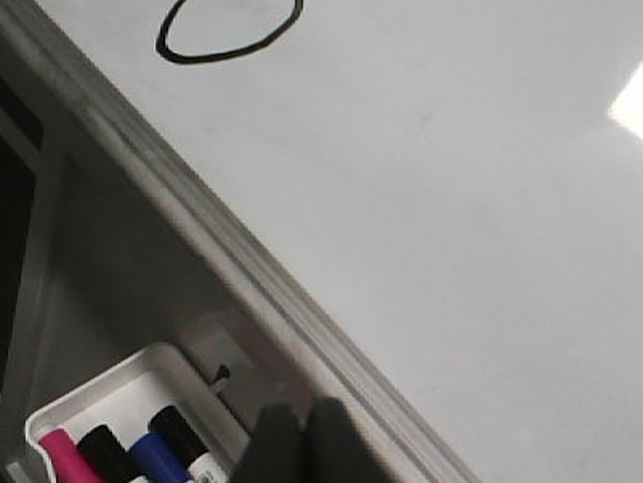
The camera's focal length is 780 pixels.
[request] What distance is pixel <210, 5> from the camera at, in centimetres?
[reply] 30.4 cm.
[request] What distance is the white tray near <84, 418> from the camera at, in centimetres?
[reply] 38.9 cm.
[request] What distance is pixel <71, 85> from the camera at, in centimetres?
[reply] 29.9 cm.
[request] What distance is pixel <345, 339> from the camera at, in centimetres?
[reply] 25.7 cm.
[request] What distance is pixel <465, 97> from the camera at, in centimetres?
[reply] 27.6 cm.
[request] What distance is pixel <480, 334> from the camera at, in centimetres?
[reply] 25.5 cm.
